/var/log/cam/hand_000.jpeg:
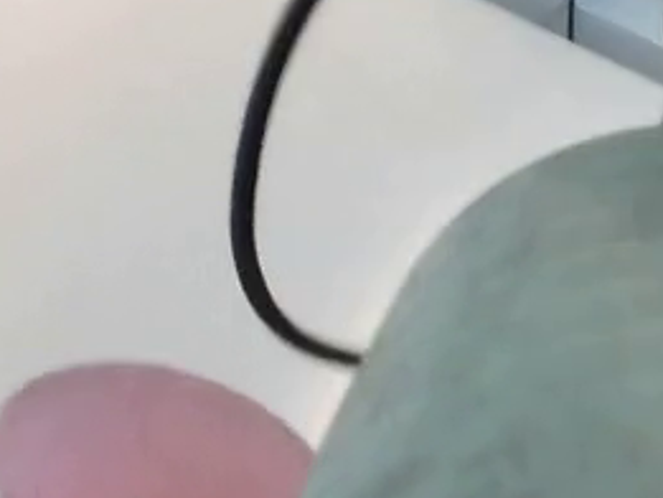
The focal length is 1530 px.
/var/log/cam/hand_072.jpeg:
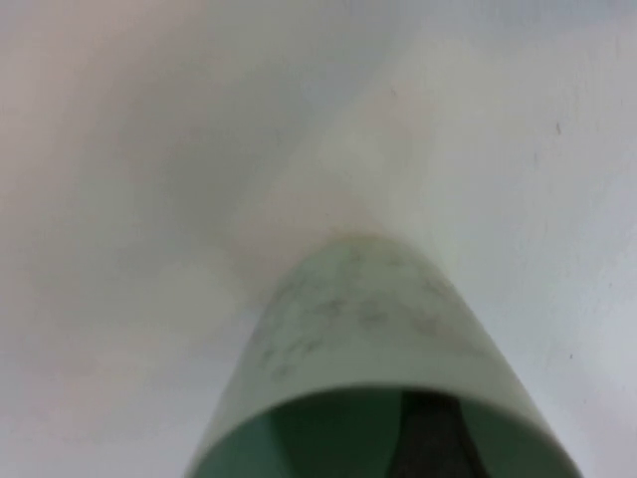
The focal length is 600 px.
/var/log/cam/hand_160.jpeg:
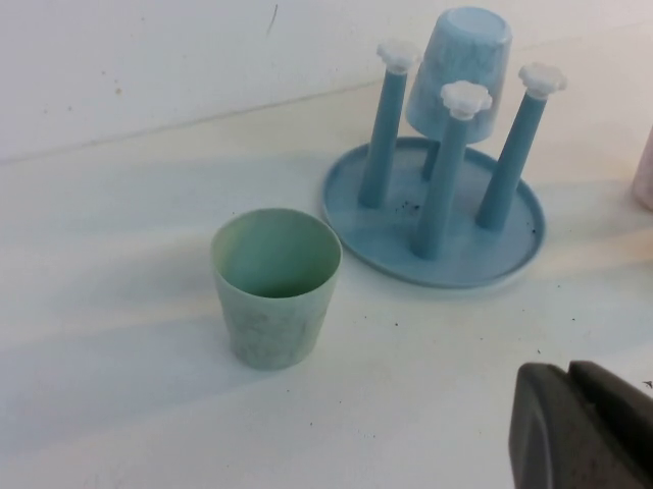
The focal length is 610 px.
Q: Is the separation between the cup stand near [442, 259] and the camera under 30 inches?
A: yes
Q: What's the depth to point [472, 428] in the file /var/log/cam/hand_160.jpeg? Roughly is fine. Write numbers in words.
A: fifteen inches
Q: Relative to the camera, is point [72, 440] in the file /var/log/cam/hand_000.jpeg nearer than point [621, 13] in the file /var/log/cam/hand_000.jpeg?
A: yes
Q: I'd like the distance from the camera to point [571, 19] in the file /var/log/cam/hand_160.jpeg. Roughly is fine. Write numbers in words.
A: thirty-one inches
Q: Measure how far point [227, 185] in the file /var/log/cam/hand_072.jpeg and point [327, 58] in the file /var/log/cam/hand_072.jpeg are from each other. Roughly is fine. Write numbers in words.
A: two inches
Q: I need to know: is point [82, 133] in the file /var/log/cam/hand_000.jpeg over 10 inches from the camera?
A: yes
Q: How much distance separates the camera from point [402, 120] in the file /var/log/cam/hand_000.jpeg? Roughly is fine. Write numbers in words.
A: thirty-two inches
